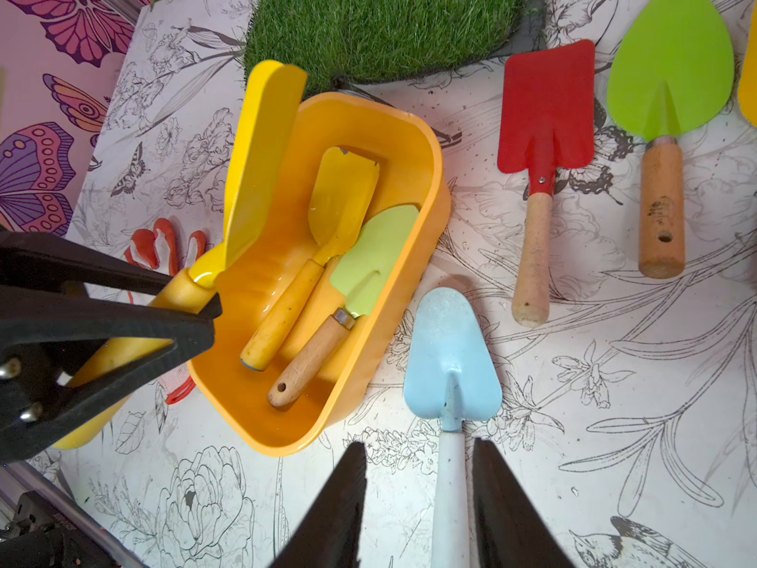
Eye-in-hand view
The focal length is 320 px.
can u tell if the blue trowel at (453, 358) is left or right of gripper right
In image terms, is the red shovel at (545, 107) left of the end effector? no
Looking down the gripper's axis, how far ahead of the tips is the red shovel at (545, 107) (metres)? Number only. 0.210
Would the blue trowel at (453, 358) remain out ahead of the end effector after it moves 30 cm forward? no
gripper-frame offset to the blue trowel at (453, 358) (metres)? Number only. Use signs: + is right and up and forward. 0.024, -0.068, 0.125
